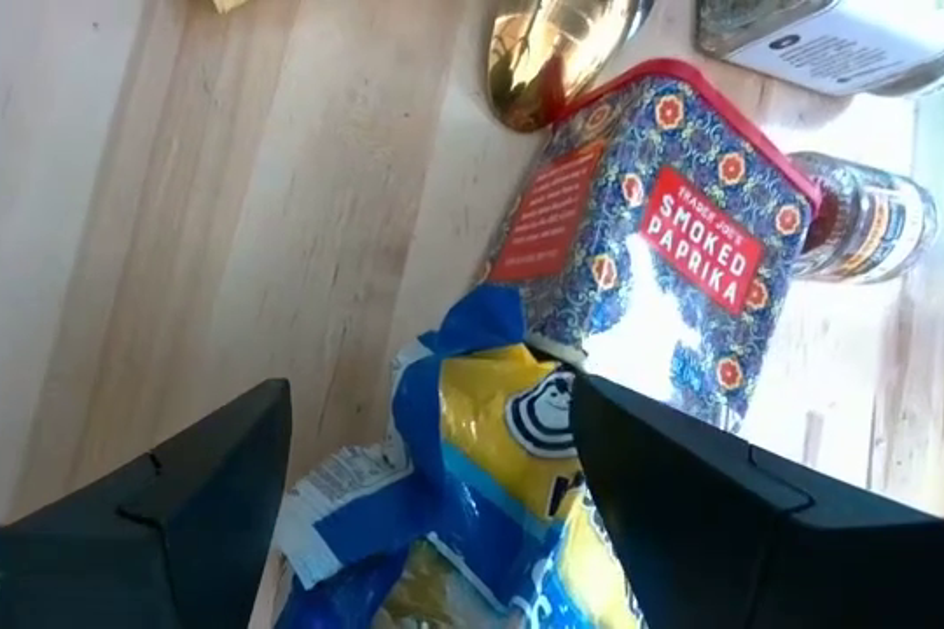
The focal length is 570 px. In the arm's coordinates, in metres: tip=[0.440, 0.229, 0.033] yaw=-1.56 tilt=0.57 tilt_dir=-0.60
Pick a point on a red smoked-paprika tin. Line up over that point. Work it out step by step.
Red smoked-paprika tin: at (656, 229)
Spot straight below the gripper: (446, 408)
Error right in the picture ≈ 0.051 m
Error up in the picture ≈ 0.038 m
Picture right, in the arm's axes = (cos(yaw), sin(yaw)) = (cos(-1.56), sin(-1.56)) = (0.011, -1.000)
Picture up, in the arm's axes = (-sin(yaw), cos(yaw)) = (1.000, 0.011)
Move = error right × picture right + error up × picture up = 0.051 × (0.011, -1.000) + 0.038 × (1.000, 0.011) = (0.039, -0.051) m
Goal = tip + move = (0.440, 0.229) + (0.039, -0.051) = (0.479, 0.178) m
Length of the move = √(0.039² + (-0.051)²) = 0.064 m
Already lined up (within 0.02 m)? 0.064 ≥ 0.02, so no
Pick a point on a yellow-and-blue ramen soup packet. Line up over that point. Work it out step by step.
Yellow-and-blue ramen soup packet: at (507, 439)
Spot straight below the gripper: (446, 408)
Error right in the picture ≈ 0.010 m
Error up in the picture ≈ -0.006 m
Picture right, in the arm's axes = (cos(yaw), sin(yaw)) = (cos(-1.56), sin(-1.56)) = (0.011, -1.000)
Picture up, in the arm's axes = (-sin(yaw), cos(yaw)) = (1.000, 0.011)
Move = error right × picture right + error up × picture up = 0.010 × (0.011, -1.000) + (-0.006) × (1.000, 0.011) = (-0.006, -0.010) m
Goal = tip + move = (0.440, 0.229) + (-0.006, -0.010) = (0.434, 0.219) m
Length of the move = √((-0.006)² + (-0.010)²) = 0.012 m
Already lined up (within 0.02 m)? 0.012 < 0.02, so yes
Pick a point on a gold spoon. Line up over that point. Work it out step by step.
Gold spoon: at (551, 44)
Spot straight below the gripper: (446, 408)
Error right in the picture ≈ 0.047 m
Error up in the picture ≈ 0.098 m
Picture right, in the arm's axes = (cos(yaw), sin(yaw)) = (cos(-1.56), sin(-1.56)) = (0.011, -1.000)
Picture up, in the arm's axes = (-sin(yaw), cos(yaw)) = (1.000, 0.011)
Move = error right × picture right + error up × picture up = 0.047 × (0.011, -1.000) + 0.098 × (1.000, 0.011) = (0.099, -0.046) m
Goal = tip + move = (0.440, 0.229) + (0.099, -0.046) = (0.539, 0.183) m
Length of the move = √(0.099² + (-0.046)²) = 0.109 m
Already lined up (within 0.02 m)? 0.109 ≥ 0.02, so no
